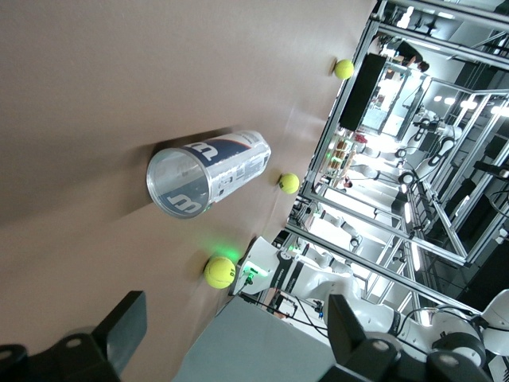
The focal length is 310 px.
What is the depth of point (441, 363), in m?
0.10
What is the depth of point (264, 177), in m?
0.82
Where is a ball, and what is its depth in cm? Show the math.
Location: (219, 268)
Endpoints: (203, 272), (235, 272)
Apparent size = 235 - 203 = 32 px
Physical size ≈ 6.5 cm
Distance = focal length * physical size / apparent size = 310 * 6.5 / 32 = 63.0 cm
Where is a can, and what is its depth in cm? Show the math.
Location: (189, 177)
Endpoints: (202, 141), (216, 201)
Apparent size = sqrt((216 - 202)^2 + (201 - 141)^2) = 62 px
Physical size ≈ 6.8 cm
Distance = focal length * physical size / apparent size = 310 * 6.8 / 62 = 34.0 cm
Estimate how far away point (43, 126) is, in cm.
19.6
